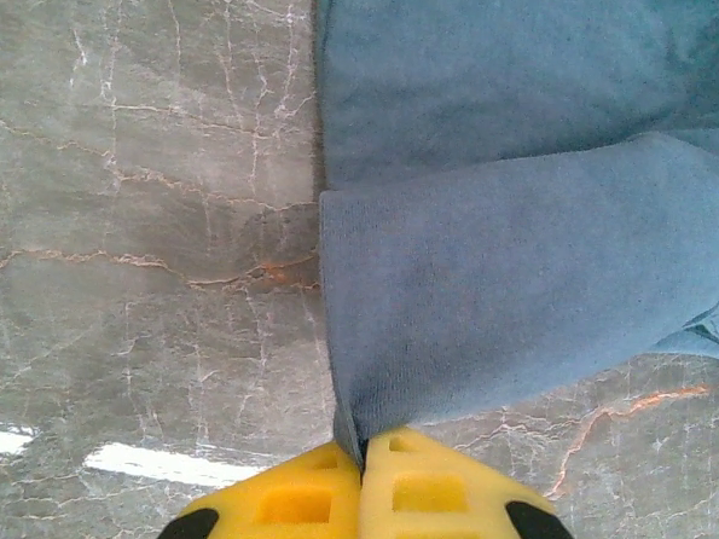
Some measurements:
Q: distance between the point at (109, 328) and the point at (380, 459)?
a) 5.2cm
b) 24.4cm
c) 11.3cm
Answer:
c) 11.3cm
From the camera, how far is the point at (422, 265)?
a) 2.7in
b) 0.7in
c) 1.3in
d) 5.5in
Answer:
d) 5.5in
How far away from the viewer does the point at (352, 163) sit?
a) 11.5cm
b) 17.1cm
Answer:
b) 17.1cm
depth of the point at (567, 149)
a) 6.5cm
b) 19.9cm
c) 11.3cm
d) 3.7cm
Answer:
b) 19.9cm
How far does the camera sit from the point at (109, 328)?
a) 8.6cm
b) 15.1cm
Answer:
b) 15.1cm
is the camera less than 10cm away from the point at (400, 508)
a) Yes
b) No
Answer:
a) Yes
